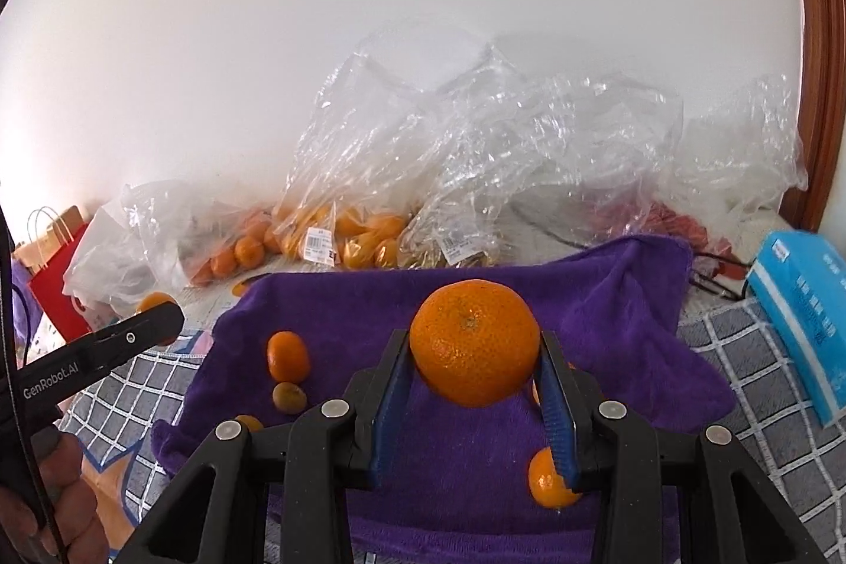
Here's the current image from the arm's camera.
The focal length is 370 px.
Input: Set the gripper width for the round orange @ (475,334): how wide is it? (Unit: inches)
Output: 1.5
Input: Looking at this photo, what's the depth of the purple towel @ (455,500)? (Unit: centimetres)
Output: 17.0
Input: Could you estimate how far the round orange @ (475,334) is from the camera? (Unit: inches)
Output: 4.0
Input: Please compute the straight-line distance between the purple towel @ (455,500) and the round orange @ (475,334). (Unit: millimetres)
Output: 137
